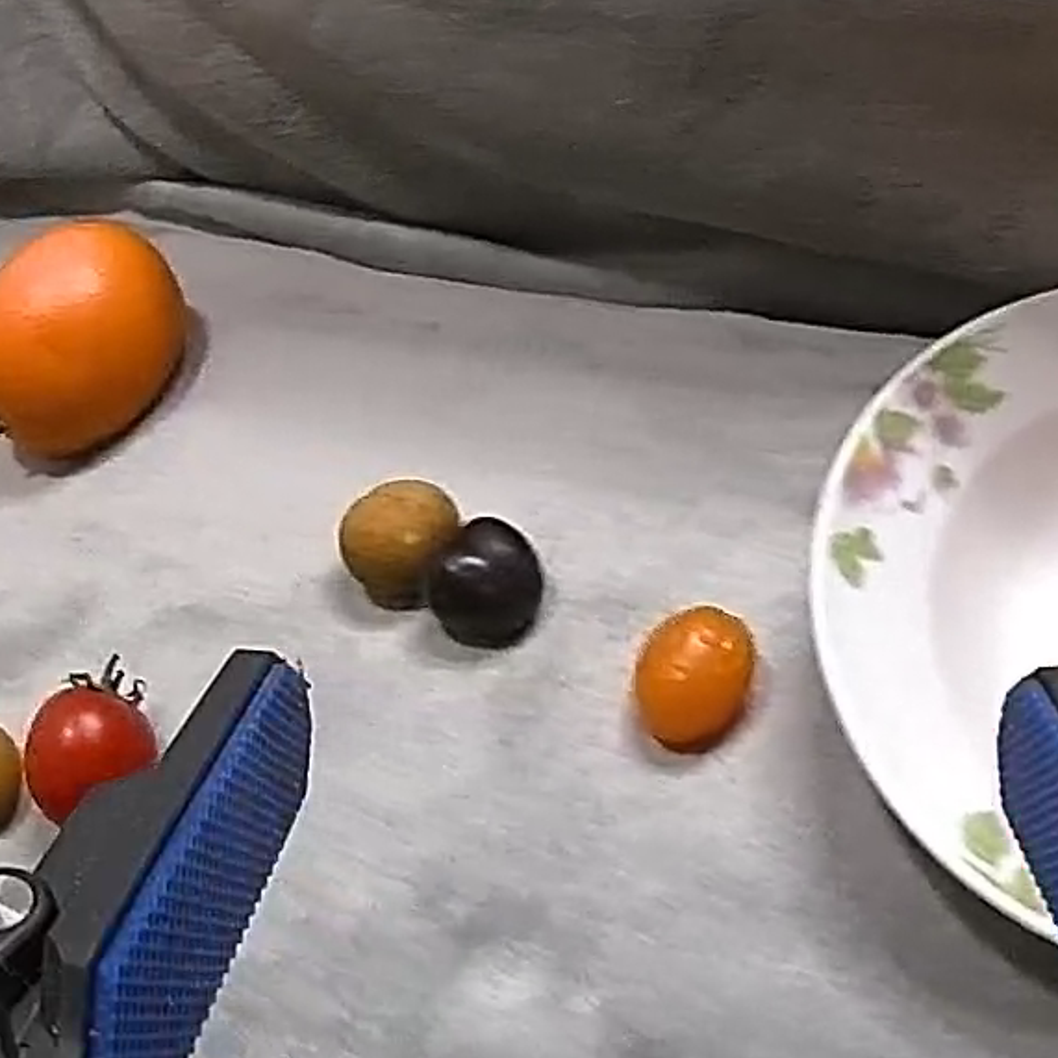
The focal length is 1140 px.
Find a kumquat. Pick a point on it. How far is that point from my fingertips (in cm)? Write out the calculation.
Where the fingertips would meet: at (653, 693), depth ≈ 12.9 cm
Kumquat: at (690, 677), depth ≈ 22.3 cm
Forward = object depth - fingertip depth = 22.3 - 12.9 = 9.4 cm
Right of the fingertips ≈ 0.8 cm
Down from the fingertips ≈ 2.3 cm
Straight-line distance = √(forward² + right² + down²) = √(9.4² + 0.8² + 2.3²) = 9.7 cm
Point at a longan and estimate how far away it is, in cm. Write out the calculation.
Position in the image: (390, 536)
Edges: (365, 593), (424, 480)
Span in pixels = √((424 - 365)² + (593 - 480)²) = 127 px
Physical span ≈ 3.1 cm
Distance from the camera = focal length × physical span / span in pixels = 1140 × 3.1 / 127 = 27.8 cm
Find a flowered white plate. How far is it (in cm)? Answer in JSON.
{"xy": [875, 506], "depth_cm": 23.4}
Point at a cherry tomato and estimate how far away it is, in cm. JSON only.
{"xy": [88, 747], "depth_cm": 21.6}
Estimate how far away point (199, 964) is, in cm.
7.9
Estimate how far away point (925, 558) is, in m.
0.233
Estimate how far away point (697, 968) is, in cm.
19.1
